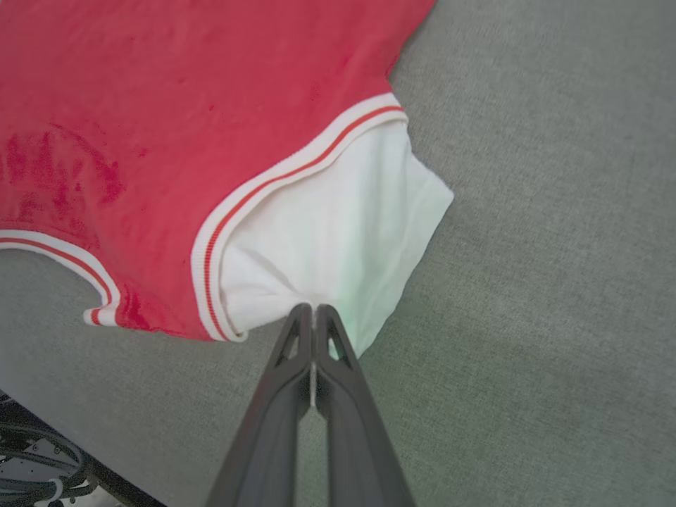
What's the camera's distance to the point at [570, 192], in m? 0.199 m.
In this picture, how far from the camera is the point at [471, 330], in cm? 18.3 cm.
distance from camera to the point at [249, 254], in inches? 4.9 in.
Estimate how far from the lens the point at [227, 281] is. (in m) 0.122 m.
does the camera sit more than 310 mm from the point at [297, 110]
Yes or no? No.
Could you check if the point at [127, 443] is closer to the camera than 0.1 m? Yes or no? No.
